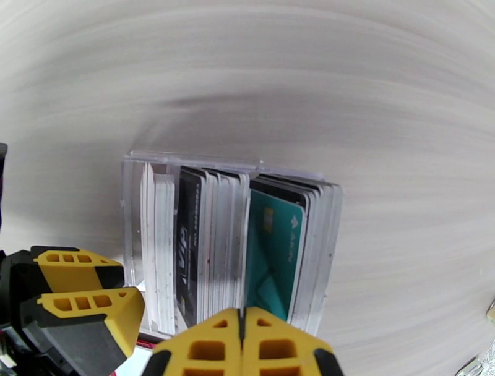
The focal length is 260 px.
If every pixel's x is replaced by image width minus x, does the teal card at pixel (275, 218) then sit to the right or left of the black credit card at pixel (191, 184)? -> Left
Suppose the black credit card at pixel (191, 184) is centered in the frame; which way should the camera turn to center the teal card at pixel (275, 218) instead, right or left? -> Right
